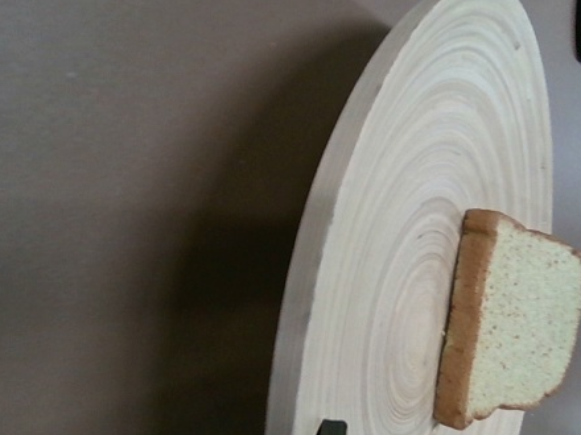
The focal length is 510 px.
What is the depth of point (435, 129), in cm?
20.2
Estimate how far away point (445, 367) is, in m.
0.248
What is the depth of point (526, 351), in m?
0.277
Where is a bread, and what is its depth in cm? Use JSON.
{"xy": [515, 301], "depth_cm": 26.2}
